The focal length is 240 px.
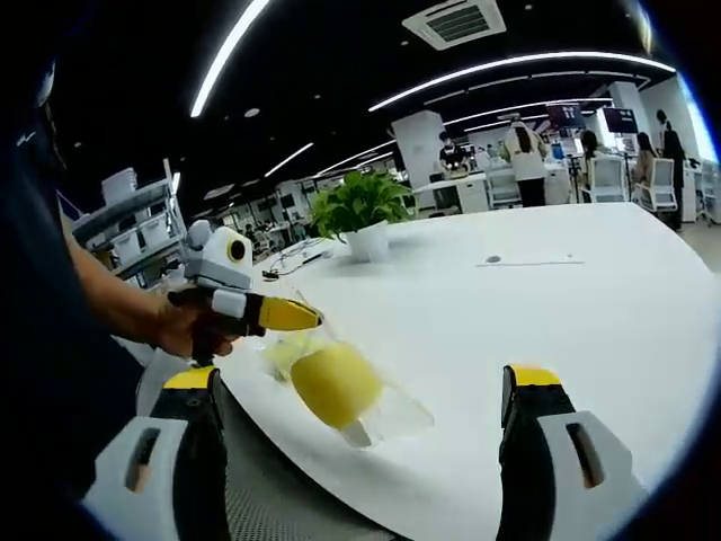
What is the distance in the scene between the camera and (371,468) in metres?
0.19

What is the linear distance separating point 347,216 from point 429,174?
5114 millimetres

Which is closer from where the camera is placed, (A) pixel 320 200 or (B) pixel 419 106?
(A) pixel 320 200

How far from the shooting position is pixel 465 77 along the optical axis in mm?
3149

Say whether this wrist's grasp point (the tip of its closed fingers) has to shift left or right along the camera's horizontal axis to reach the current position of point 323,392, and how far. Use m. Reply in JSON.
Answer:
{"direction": "left", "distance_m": 0.041}

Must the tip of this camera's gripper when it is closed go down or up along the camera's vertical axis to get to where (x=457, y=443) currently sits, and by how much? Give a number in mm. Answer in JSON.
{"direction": "down", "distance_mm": 136}

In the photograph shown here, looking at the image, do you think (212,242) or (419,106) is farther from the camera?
(419,106)

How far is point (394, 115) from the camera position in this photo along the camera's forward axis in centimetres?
479.6

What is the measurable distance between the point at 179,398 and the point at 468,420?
0.27m

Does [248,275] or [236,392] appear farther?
[236,392]

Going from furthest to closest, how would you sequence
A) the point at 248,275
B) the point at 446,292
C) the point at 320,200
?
the point at 320,200, the point at 446,292, the point at 248,275

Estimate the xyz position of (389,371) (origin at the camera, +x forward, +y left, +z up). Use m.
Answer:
(0.339, -0.041, -0.161)

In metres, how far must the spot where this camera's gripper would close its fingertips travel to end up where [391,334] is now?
0.31

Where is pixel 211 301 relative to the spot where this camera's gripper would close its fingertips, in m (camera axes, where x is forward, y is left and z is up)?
(0.057, 0.150, 0.023)

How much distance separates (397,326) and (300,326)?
0.30 m

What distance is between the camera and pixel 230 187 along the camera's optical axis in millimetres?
4842

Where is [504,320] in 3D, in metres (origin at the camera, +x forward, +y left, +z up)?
(0.343, -0.239, -0.091)

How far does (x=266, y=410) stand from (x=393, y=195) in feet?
2.44

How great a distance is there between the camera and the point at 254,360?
474 mm

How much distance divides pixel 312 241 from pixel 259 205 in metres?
4.34

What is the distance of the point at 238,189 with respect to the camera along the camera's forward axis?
16.713 ft

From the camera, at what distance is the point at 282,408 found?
0.32m

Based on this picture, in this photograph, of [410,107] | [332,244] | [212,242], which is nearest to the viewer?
[212,242]

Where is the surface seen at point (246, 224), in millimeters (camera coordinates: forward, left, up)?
(5301, 2872, 1032)

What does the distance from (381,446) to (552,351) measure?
260 mm

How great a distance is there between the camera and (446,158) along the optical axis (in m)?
3.74

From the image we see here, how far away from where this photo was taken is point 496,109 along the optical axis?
14.291 ft
